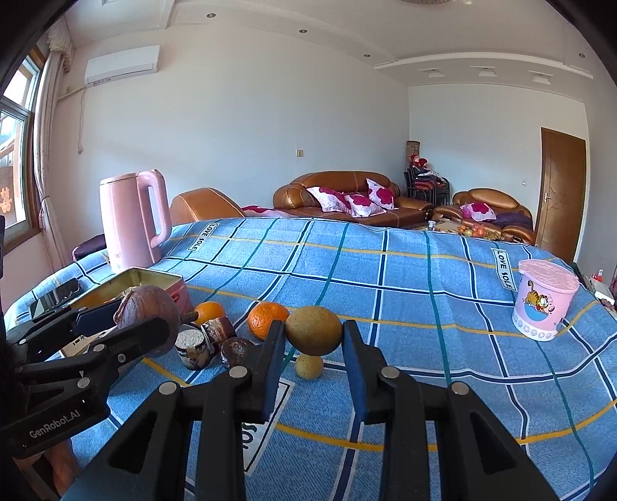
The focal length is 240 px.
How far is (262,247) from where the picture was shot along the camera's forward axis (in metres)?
0.442

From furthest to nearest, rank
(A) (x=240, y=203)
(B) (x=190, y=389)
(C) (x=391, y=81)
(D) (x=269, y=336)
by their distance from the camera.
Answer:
(C) (x=391, y=81) > (A) (x=240, y=203) > (D) (x=269, y=336) > (B) (x=190, y=389)

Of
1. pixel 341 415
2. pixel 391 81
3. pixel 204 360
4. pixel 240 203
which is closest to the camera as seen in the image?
pixel 341 415

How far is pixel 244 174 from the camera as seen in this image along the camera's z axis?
2373mm

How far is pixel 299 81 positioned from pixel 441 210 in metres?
2.580

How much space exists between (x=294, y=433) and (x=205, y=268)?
1.131 ft

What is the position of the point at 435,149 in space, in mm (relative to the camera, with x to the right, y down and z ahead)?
(2250, -2096, 3475)

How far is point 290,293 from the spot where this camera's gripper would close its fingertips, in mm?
204

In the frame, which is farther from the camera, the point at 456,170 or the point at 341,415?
the point at 456,170

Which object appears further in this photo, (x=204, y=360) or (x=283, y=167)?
(x=283, y=167)

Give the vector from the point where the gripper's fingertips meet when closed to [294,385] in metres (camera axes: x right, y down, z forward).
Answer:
(-0.016, 0.069, 0.061)

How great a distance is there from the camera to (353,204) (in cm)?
249.1

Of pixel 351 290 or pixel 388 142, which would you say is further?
pixel 388 142

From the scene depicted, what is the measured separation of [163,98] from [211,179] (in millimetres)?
1077

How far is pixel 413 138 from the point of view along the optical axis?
3763 millimetres

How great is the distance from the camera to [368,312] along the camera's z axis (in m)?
0.285

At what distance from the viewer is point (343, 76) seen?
2.625 metres

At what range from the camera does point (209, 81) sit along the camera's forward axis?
1.750m

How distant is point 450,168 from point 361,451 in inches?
174.17

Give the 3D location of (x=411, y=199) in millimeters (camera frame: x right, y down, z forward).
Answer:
(1484, -974, 3204)

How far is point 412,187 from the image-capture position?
3.551 metres

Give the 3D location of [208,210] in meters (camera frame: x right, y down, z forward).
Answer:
(-0.563, -0.303, 1.192)

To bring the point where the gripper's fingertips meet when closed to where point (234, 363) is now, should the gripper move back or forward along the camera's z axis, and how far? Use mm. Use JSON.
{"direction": "forward", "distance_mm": 63}

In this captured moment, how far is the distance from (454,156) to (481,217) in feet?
4.928

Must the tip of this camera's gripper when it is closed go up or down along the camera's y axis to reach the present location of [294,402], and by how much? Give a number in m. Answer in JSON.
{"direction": "down", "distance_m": 0.077}

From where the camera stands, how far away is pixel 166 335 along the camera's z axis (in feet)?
0.381

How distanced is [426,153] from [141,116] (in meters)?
4.394
